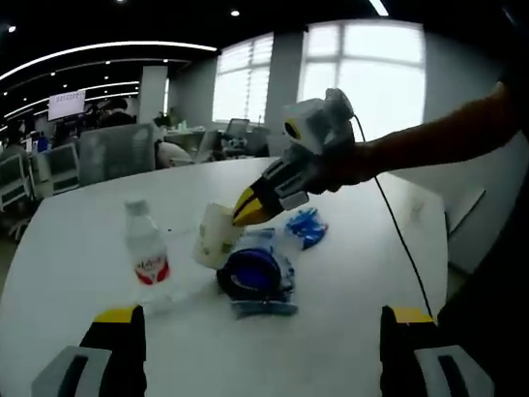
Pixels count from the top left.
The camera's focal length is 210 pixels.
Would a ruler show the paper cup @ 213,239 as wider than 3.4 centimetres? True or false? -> true
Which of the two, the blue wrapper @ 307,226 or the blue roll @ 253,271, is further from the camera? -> the blue wrapper
